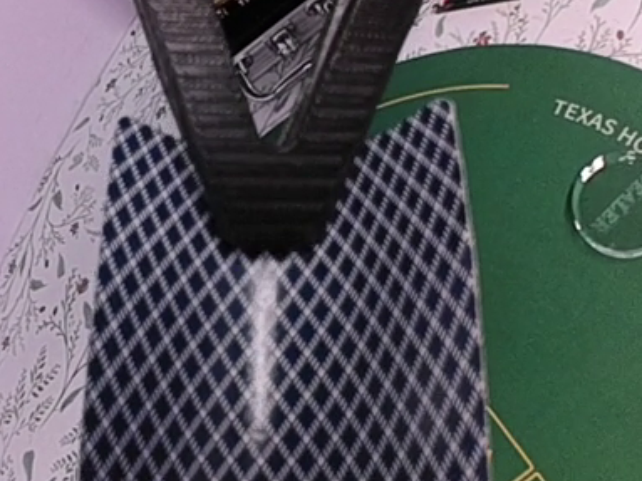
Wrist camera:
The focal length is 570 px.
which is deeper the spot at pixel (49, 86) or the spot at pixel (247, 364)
spot at pixel (49, 86)
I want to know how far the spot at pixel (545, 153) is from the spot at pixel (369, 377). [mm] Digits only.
293
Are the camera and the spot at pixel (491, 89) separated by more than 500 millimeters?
no
